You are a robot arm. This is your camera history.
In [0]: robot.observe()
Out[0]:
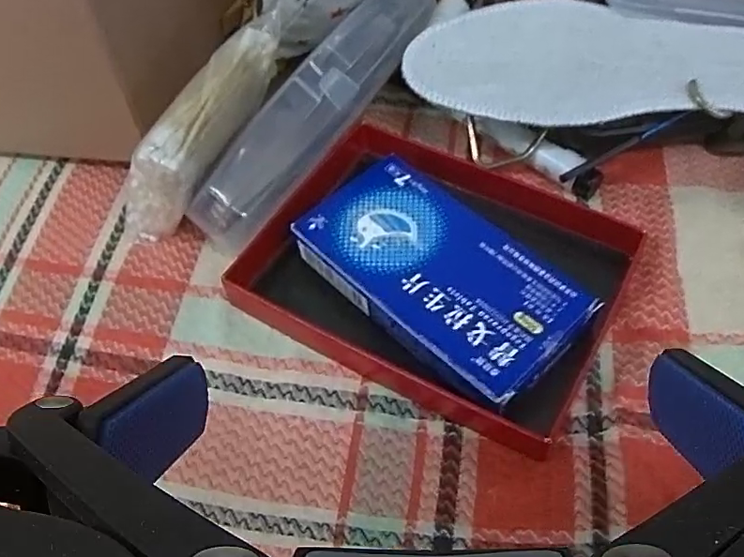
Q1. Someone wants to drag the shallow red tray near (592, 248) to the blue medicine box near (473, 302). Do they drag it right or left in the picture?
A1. left

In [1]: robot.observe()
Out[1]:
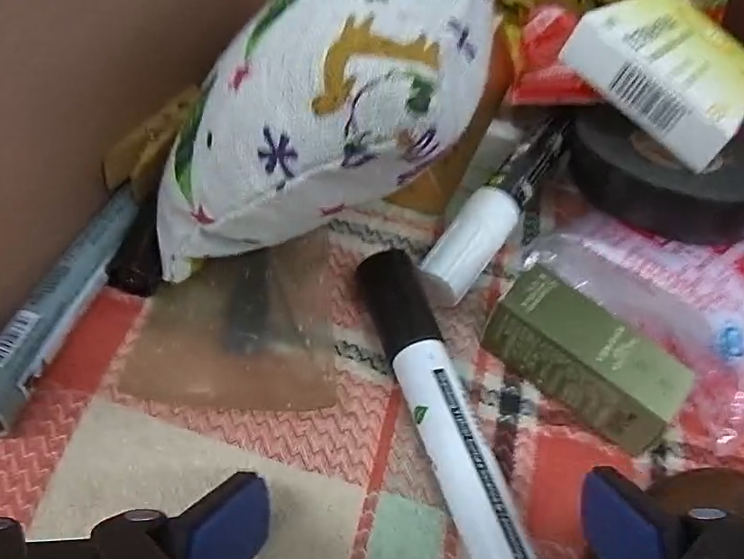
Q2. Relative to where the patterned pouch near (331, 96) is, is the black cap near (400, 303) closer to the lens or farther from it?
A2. farther

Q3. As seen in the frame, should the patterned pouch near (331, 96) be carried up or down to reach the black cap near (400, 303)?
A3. down

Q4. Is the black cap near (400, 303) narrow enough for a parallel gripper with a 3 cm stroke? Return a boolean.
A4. true

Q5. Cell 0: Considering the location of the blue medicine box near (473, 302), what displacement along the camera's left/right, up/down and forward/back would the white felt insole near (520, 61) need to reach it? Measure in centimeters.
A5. 2.4 to the left, 9.6 down, 5.3 back

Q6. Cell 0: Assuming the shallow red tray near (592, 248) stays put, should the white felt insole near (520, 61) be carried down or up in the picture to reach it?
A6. down

